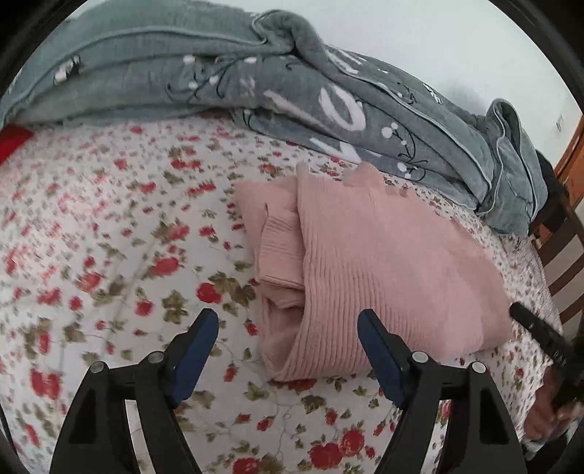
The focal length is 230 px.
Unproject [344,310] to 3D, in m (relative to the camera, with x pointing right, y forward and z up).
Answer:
(0.036, 0.139, -0.037)

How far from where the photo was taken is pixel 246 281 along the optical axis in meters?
0.176

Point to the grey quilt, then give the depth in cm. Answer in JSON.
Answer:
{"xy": [329, 95], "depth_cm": 28.4}

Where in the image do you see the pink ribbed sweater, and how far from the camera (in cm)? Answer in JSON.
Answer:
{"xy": [383, 263], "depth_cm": 18.2}

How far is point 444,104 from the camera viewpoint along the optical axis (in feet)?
1.515

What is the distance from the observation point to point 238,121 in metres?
0.335

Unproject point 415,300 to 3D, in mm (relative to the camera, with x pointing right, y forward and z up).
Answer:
(107, 165, -40)

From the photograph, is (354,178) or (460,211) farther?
(460,211)

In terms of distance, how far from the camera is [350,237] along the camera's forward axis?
0.613 feet

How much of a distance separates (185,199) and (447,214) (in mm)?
461

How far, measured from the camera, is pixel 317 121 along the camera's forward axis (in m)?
0.316

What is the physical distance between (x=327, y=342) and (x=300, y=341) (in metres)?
0.018

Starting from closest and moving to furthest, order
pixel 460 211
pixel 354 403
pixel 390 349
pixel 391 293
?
pixel 390 349, pixel 354 403, pixel 391 293, pixel 460 211

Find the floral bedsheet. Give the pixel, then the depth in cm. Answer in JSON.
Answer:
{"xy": [110, 255], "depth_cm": 15.0}

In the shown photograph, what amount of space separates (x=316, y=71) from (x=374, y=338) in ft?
1.273

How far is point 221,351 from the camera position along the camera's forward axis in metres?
0.137

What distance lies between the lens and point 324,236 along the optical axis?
17.4 cm

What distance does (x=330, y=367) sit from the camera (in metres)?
0.128

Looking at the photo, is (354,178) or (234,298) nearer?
(234,298)

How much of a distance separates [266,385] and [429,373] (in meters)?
0.106
